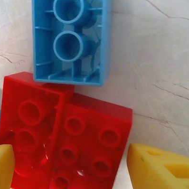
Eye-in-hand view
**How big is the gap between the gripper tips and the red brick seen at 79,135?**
1.3 centimetres

